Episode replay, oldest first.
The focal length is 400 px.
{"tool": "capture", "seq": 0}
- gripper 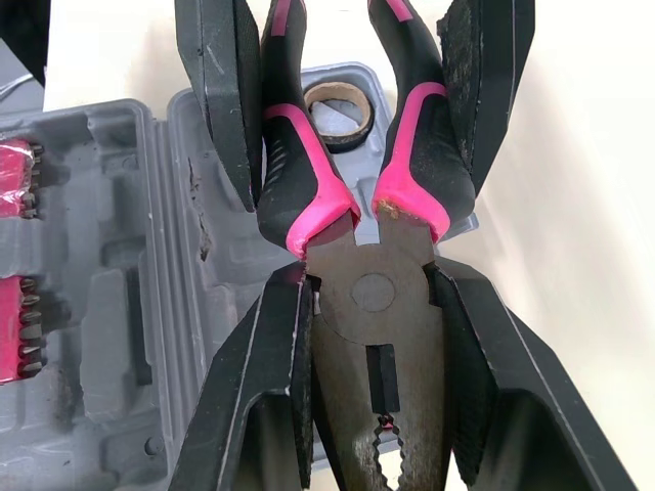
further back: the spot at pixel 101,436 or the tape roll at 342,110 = tape roll at 342,110
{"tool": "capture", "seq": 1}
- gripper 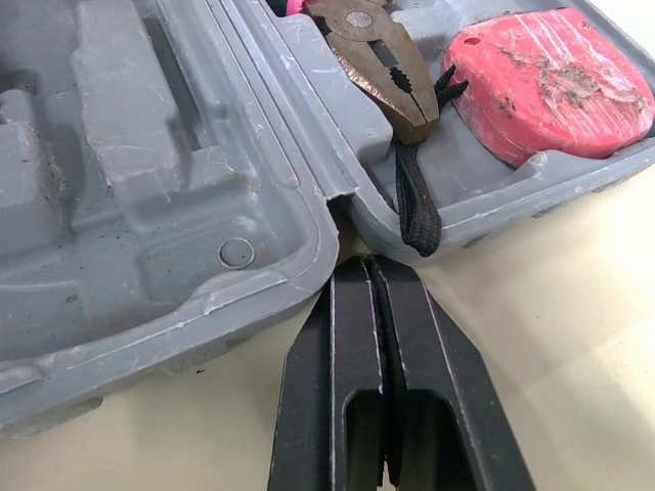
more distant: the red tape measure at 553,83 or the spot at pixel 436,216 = red tape measure at 553,83
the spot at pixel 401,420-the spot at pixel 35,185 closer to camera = spot at pixel 401,420
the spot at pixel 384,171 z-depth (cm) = 10.2
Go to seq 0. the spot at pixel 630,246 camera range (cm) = 22.3
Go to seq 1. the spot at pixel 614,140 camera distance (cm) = 10.3
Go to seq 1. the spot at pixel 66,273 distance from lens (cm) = 9.0
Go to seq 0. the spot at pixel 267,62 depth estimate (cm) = 10.8
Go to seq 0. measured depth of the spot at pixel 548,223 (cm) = 22.4
